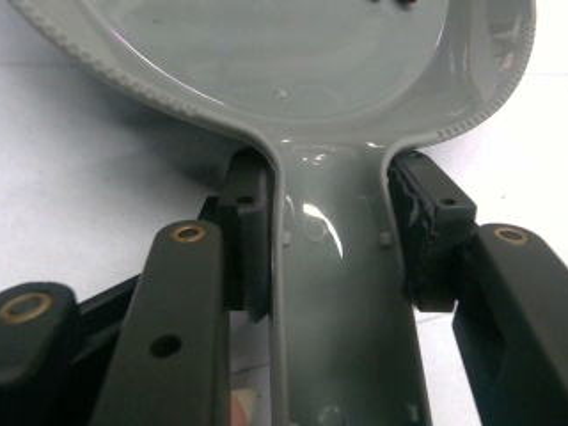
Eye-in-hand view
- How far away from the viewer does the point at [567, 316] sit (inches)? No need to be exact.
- approximately 2 in
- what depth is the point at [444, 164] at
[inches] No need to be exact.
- approximately 6 in
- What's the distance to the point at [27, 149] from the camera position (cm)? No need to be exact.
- approximately 11 cm
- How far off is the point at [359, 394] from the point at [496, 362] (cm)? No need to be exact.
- approximately 3 cm
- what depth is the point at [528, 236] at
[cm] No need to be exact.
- approximately 8 cm
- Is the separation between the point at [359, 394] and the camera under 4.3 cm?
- nope
